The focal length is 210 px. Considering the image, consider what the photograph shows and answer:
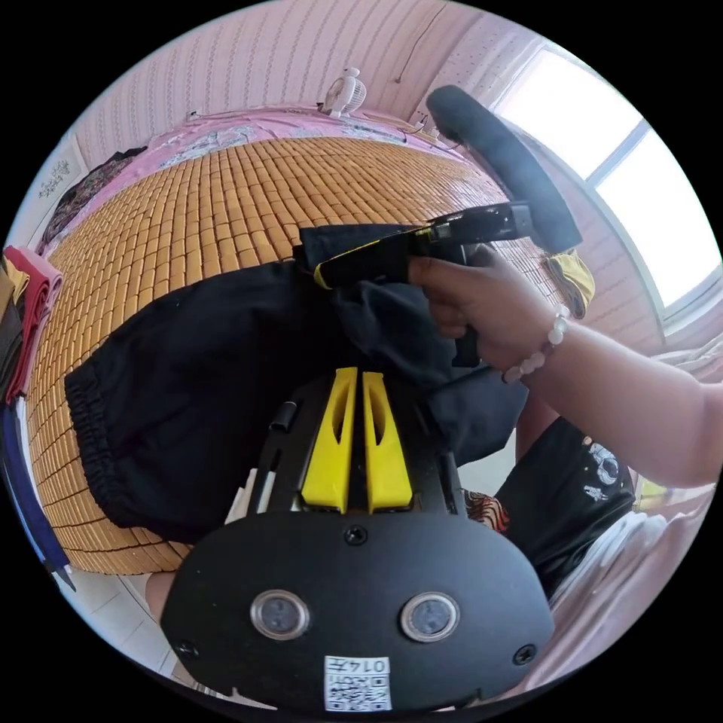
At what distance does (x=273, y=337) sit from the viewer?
19.8cm

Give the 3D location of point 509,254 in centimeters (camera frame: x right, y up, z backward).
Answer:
(38.9, 30.7, -44.9)

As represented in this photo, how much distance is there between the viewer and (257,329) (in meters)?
0.193

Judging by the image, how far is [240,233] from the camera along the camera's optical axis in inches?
10.00

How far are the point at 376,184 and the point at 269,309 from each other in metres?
0.431

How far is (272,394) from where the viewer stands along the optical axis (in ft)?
0.605

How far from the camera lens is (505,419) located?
23.3cm

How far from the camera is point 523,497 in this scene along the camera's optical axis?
24.6 centimetres

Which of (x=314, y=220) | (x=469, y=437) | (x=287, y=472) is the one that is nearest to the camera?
(x=287, y=472)

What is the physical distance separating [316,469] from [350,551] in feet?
0.102

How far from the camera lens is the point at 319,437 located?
7.9 centimetres

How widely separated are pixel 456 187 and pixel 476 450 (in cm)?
79.4

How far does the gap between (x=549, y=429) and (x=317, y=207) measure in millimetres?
566

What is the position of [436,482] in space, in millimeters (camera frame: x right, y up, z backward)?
(24, -38, -63)

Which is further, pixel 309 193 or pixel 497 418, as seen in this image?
pixel 309 193

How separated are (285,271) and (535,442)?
46.2 centimetres

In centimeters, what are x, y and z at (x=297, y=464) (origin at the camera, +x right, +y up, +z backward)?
(-2.4, -3.4, -6.7)

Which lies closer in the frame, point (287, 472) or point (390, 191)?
point (287, 472)

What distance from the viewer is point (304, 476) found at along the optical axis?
0.064 metres

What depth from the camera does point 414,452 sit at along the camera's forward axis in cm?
7.4

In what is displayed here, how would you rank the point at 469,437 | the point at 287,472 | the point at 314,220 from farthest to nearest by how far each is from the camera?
1. the point at 314,220
2. the point at 469,437
3. the point at 287,472

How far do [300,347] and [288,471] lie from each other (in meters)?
0.156
